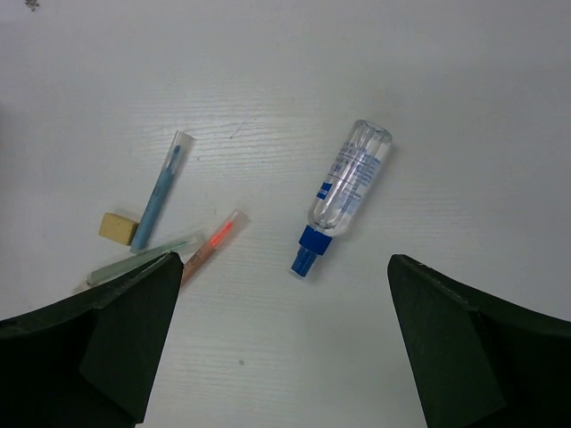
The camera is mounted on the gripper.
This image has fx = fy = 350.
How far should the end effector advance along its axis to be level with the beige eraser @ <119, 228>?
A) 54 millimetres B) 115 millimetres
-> B)
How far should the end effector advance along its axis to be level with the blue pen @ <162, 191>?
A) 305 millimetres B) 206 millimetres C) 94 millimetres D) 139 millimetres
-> D)
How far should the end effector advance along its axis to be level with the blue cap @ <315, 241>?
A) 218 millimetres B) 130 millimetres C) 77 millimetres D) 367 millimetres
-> C)
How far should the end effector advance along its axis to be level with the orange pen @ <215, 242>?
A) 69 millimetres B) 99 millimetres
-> B)
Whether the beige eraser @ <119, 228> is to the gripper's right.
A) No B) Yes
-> A)
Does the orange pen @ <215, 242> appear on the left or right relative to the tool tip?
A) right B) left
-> B)
